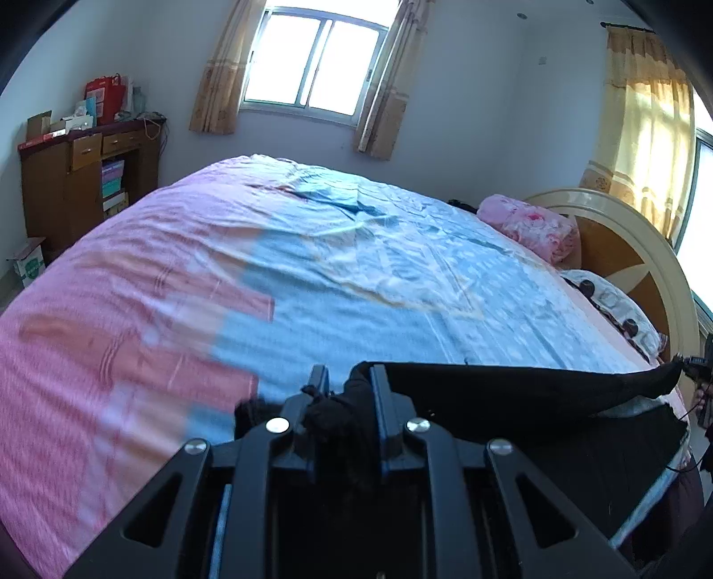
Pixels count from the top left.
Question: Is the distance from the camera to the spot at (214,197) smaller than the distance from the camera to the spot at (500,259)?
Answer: yes

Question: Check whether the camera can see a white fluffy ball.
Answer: no

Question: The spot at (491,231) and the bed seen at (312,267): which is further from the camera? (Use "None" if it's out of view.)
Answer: spot at (491,231)

